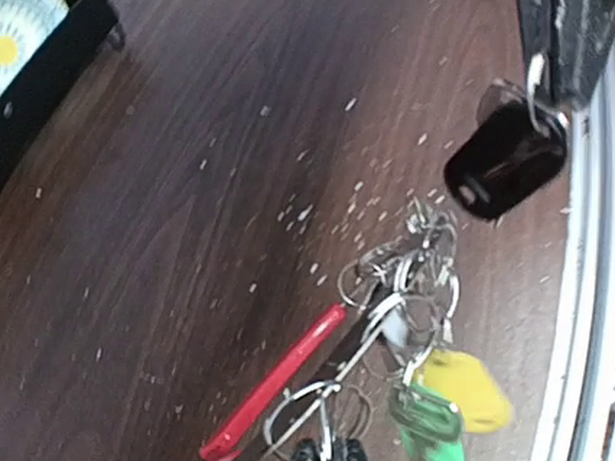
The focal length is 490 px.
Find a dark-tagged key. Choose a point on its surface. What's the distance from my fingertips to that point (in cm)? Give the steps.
Where the fingertips would meet: at (330, 457), depth: about 9.3 cm
Dark-tagged key: at (508, 158), depth: about 10.9 cm
Ahead = object depth - fingertip depth = 10.9 - 9.3 = 1.6 cm
Right of the fingertips: about 4.3 cm
Down from the fingertips: about -6.4 cm
Straight-line distance = sqrt(ahead^2 + right^2 + down^2) = sqrt(1.6^2 + 4.3^2 + (-6.4)^2) = 7.9 cm
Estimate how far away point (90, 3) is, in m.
0.39
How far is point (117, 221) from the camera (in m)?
0.34
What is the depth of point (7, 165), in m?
0.35
